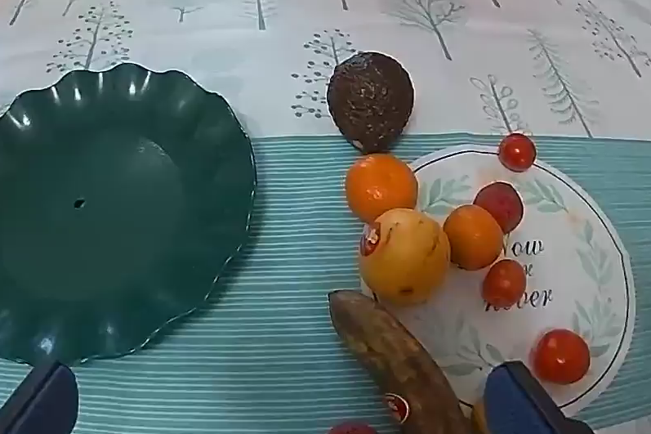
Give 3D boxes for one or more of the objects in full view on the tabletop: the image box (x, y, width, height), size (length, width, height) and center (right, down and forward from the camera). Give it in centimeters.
1. dark avocado: [328, 52, 86, 102]; [5.7, 5.3, 5.6]; [3.3, -7.1, 34.5] cm

